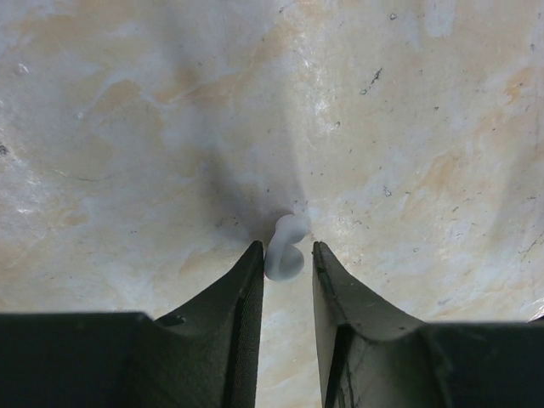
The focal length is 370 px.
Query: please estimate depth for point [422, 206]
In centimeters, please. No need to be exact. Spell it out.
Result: Seventeen centimetres
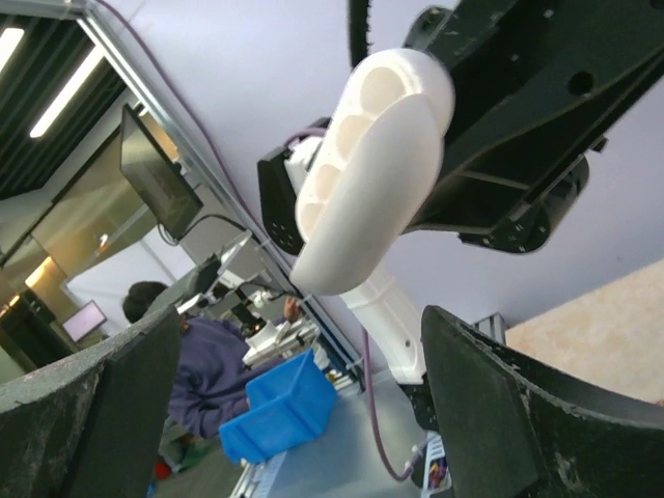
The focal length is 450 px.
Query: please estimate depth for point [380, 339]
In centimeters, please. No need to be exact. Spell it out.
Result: Fifty-two centimetres
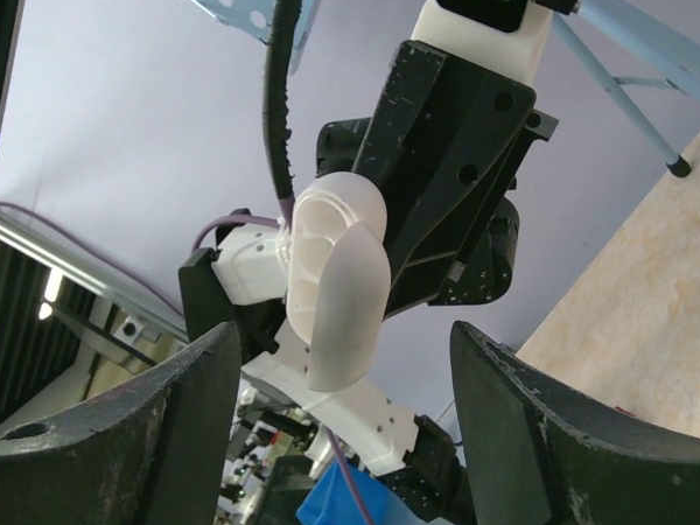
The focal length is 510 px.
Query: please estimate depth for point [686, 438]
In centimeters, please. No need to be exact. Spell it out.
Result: Seven centimetres
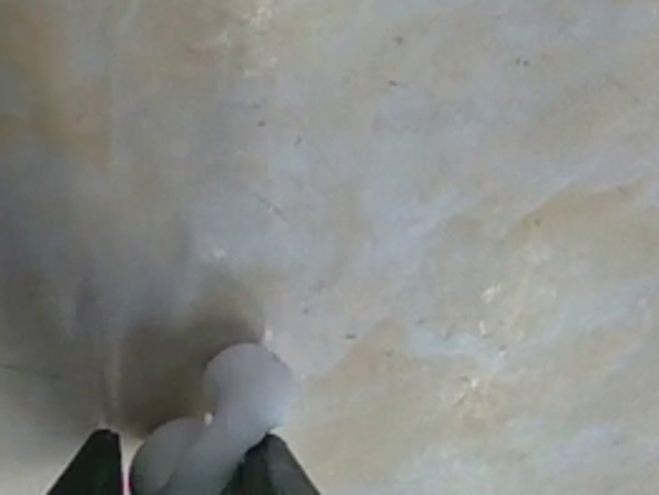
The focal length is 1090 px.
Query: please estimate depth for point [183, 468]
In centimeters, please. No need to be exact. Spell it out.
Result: Fourteen centimetres
